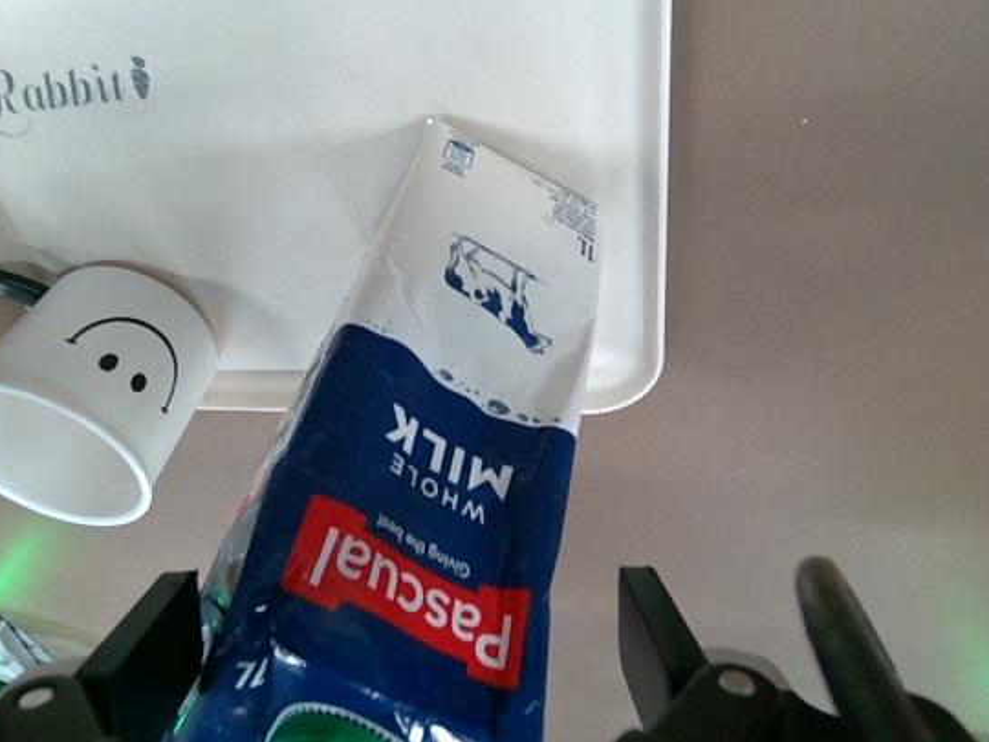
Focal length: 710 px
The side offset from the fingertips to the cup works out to 143mm left.
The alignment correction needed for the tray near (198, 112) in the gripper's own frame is 89mm left and 128mm up.
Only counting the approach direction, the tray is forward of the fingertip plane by 130mm.
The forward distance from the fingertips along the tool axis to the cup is 135mm.
